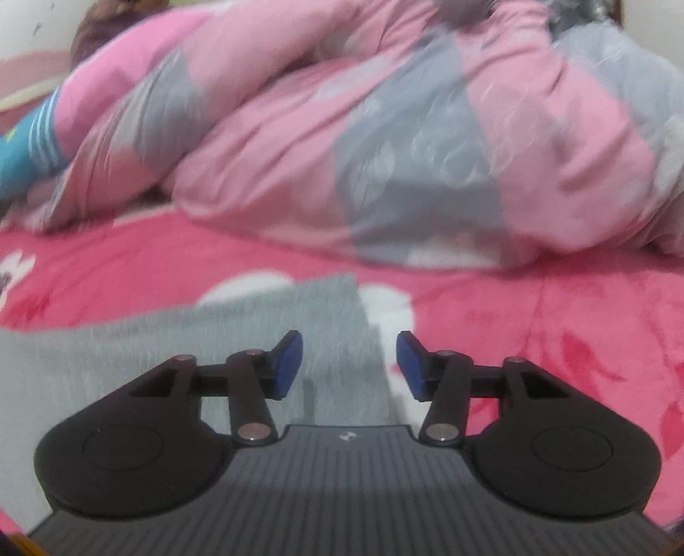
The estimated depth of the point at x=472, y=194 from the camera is 24.2 cm.
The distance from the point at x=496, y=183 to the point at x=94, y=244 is 51.5 cm.
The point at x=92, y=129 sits 33.2 cm from the camera.
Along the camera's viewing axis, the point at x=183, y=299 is 27.4 cm out.
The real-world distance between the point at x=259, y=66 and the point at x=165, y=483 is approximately 46.5 cm.
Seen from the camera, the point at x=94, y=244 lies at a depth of 36.5 cm.
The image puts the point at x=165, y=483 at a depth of 3.7 cm.
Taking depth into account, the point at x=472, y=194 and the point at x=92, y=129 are 51.2 cm apart.
